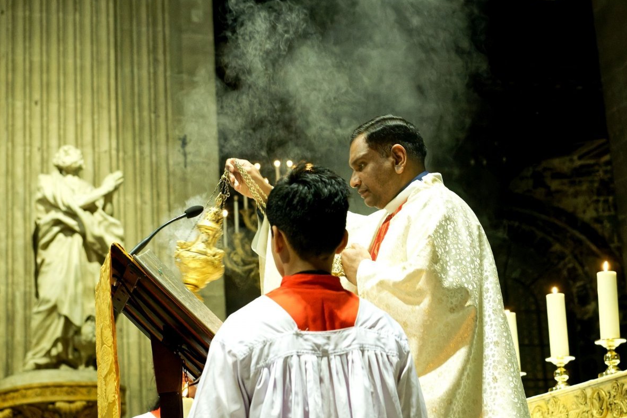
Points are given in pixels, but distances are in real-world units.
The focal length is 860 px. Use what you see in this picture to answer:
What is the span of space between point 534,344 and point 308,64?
168 inches

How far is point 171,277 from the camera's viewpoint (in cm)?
245

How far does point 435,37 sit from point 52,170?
4.00 m

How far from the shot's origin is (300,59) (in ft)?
26.3

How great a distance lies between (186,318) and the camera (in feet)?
7.67

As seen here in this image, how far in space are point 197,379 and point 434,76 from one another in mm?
6342

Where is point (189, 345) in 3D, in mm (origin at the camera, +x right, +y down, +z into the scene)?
(-353, 387, 2447)

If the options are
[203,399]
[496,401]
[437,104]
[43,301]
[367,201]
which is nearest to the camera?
[203,399]

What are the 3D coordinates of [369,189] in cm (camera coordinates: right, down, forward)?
(20, -7, 307)

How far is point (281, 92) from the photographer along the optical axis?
789 cm

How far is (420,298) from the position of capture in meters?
2.66

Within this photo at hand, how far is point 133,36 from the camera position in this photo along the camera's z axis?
7196 mm

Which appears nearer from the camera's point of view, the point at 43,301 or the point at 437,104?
the point at 43,301

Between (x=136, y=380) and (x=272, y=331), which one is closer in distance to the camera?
(x=272, y=331)

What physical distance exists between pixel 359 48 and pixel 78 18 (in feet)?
8.95

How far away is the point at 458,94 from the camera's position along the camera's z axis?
8.98 meters

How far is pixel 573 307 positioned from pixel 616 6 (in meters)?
3.54

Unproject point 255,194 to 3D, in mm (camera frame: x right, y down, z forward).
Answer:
(-214, -54, 3205)

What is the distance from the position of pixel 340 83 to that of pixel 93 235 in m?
2.98

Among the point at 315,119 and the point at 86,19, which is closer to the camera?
the point at 86,19

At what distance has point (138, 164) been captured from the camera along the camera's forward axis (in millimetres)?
6864

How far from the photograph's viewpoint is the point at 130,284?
2.40 m

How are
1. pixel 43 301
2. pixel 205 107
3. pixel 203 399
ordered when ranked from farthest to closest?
pixel 205 107, pixel 43 301, pixel 203 399
